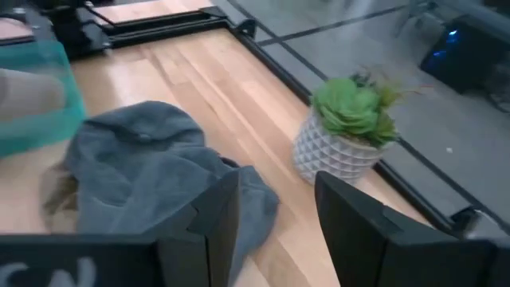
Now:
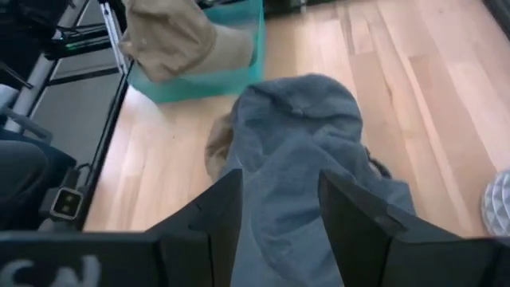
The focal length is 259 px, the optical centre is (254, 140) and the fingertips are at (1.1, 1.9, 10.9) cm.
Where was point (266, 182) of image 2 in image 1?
[146, 203]
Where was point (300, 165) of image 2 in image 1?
[171, 177]
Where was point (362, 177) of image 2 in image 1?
[220, 172]
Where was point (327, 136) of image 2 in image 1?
[182, 148]
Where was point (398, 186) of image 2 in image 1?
[248, 169]
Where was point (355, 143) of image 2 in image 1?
[207, 148]
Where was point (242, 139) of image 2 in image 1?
[97, 174]
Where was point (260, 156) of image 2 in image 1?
[126, 185]
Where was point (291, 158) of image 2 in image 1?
[160, 173]
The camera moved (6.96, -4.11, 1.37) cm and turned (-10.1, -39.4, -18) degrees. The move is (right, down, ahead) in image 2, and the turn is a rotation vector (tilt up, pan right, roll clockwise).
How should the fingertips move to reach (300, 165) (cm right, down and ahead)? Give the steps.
Match in image 1: (171, 177)
Lens distortion: small
Corrected for the turn = (171, 177) rotated by (10.1, 39.4, 18) degrees = (354, 132)
Disparity in x = 354 - 300 = 54 px
Pixels from centre = 354 - 254 = 100 px
Depth = (focal length * move right - pixels from centre * move ahead) / disparity = (259 * 6.96 - 100 * 1.37) / 54 = (1802.64 - 137) / 54 = 1665.64 / 54 = 30.8 cm
Right of the camera = (x - centre x) * depth / focal length = (300 - 254) * 30.8 / 259 = 5.5 cm
Down from the camera = (y - centre y) * depth / focal length = (165 - 140) * 30.8 / 259 = 3.0 cm
Offset = (right, down, depth) - fingertips = (5.5, 3.0, 30.8) - (1.1, 1.9, 10.9) = (4.4, 1.1, 19.9) cm
Would the fingertips close on that exact spot? no
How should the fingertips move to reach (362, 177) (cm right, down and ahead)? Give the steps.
Match in image 1: (220, 172)
Lens distortion: small
Corrected for the turn = (220, 172) rotated by (10.1, 39.4, 18) degrees = (410, 144)
Disparity in x = 410 - 362 = 48 px
Pixels from centre = 410 - 254 = 156 px
Depth = (focal length * move right - pixels from centre * move ahead) / disparity = (259 * 6.96 - 156 * 1.37) / 48 = (1802.64 - 213.72) / 48 = 1588.92 / 48 = 33.1 cm
Right of the camera = (x - centre x) * depth / focal length = (362 - 254) * 33.1 / 259 = 13.8 cm
Down from the camera = (y - centre y) * depth / focal length = (177 - 140) * 33.1 / 259 = 4.7 cm
Offset = (right, down, depth) - fingertips = (13.8, 4.7, 33.1) - (1.1, 1.9, 10.9) = (12.7, 2.8, 22.2) cm
Would the fingertips close on that exact spot? no
